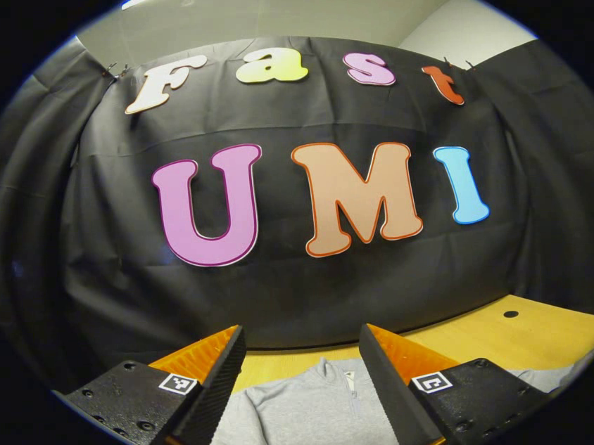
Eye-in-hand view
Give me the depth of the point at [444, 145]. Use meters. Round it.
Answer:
Looks like 0.55 m.
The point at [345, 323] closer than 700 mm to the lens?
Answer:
yes
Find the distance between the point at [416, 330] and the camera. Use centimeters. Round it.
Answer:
Looks like 52 cm.
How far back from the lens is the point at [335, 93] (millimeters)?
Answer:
Around 581 mm.
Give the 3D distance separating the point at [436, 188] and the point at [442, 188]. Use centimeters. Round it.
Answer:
Looks like 2 cm.
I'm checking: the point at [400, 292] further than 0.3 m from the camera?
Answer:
yes
